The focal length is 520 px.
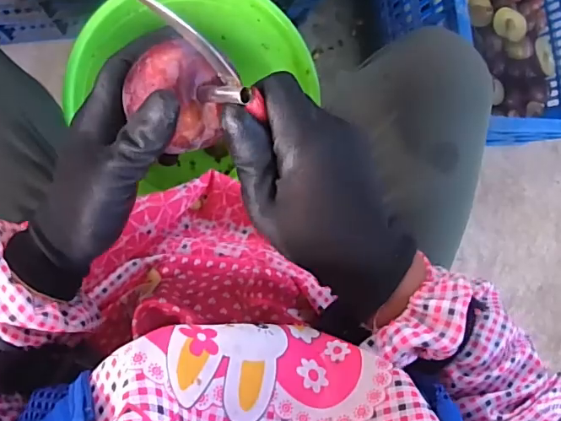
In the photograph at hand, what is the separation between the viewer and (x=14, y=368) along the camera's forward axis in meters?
0.292

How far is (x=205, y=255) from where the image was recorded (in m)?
0.419

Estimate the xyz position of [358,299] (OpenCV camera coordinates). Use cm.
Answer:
(4.8, 5.3, 30.9)

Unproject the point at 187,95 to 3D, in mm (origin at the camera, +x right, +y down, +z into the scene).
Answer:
(-51, -64, 281)

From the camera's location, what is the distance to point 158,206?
424 millimetres

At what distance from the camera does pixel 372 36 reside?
2.563 ft

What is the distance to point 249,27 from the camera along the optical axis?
585 millimetres

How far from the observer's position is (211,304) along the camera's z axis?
0.350m

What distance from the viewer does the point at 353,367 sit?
285 mm

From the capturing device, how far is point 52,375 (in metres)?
0.310

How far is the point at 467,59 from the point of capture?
428 millimetres
